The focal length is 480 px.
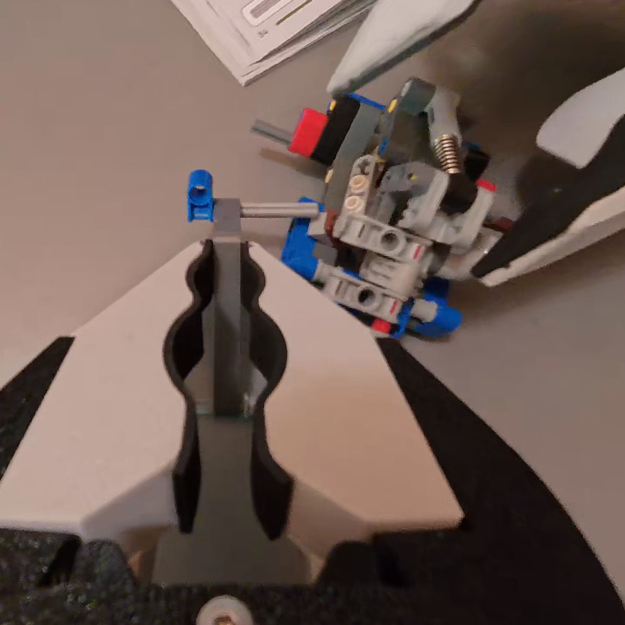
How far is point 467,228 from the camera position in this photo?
0.142 meters

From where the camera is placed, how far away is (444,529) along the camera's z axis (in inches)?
2.70

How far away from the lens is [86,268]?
0.500ft

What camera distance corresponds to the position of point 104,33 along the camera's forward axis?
0.177 meters

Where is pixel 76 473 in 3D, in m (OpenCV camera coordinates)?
(-0.035, 0.024, 0.066)

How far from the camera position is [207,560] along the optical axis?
0.459ft

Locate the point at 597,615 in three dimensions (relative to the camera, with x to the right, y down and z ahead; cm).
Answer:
(3.1, 3.4, 6.3)

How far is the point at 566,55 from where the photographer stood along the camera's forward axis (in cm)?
22.1

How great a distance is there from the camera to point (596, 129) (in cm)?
14.8

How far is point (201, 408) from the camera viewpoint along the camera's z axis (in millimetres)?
150

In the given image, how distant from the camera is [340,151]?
15.7 cm
